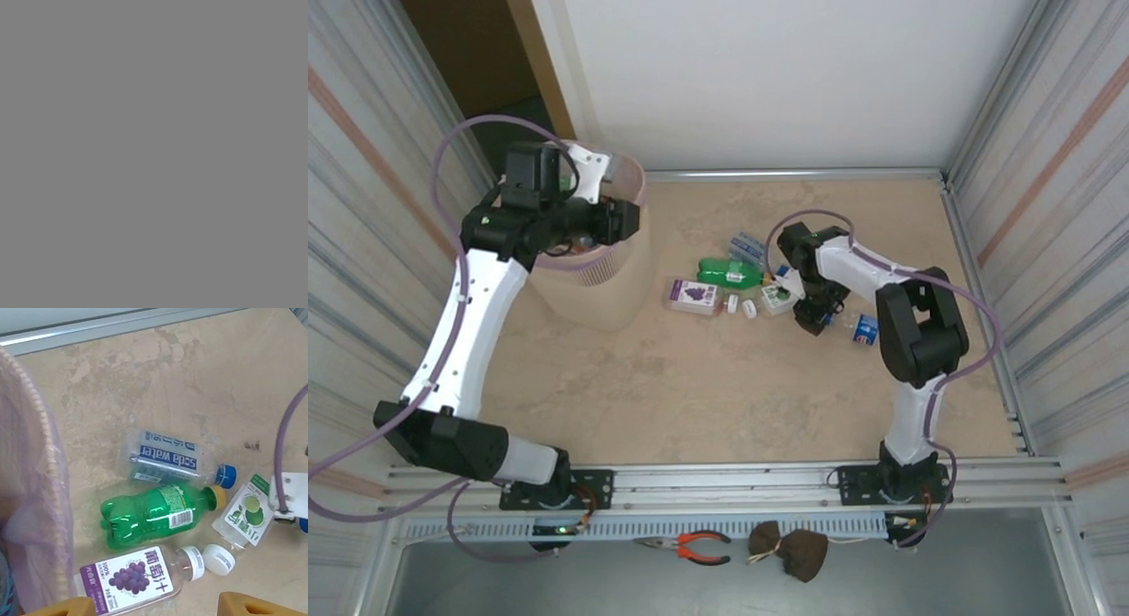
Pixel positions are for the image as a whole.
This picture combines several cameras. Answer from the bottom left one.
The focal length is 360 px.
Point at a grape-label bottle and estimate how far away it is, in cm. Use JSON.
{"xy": [137, 576], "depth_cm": 38.7}
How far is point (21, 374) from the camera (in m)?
0.146
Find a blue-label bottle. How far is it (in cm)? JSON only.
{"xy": [168, 456], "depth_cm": 44.9}
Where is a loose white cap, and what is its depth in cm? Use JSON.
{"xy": [219, 559], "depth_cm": 42.4}
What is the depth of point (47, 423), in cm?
14.0
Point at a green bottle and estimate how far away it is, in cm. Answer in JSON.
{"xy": [154, 514], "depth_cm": 40.9}
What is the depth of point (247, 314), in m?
0.721
